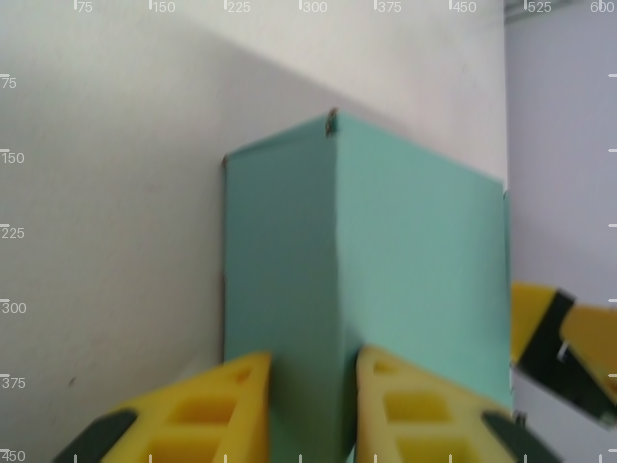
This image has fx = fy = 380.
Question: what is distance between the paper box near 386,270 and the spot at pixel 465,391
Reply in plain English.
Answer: The straight-line distance between the paper box near 386,270 and the spot at pixel 465,391 is 38 mm.

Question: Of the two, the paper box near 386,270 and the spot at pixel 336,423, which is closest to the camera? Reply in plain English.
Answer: Out of the paper box near 386,270 and the spot at pixel 336,423, closest to the camera is the spot at pixel 336,423.

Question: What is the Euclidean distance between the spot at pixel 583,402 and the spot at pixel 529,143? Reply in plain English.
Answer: distance from the spot at pixel 583,402 to the spot at pixel 529,143 is roughly 516 mm

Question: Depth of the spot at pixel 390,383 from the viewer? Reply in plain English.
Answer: The z-distance from the camera to the spot at pixel 390,383 is 73 mm.

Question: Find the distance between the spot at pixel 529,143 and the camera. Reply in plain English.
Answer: Relative to the camera, the spot at pixel 529,143 sits at a depth of 632 mm.

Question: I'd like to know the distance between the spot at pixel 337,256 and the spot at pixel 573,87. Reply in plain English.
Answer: The vector from the spot at pixel 337,256 to the spot at pixel 573,87 has a length of 702 mm.

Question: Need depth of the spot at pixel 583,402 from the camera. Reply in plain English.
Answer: The estimated depth of the spot at pixel 583,402 from the camera is 232 mm.

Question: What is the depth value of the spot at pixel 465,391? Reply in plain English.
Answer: Measured from the camera, the spot at pixel 465,391 is 70 mm away.

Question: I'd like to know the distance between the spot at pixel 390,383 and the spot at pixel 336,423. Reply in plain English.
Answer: Straight-line distance, the spot at pixel 390,383 to the spot at pixel 336,423: 17 mm.

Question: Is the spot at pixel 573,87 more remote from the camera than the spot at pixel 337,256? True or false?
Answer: true

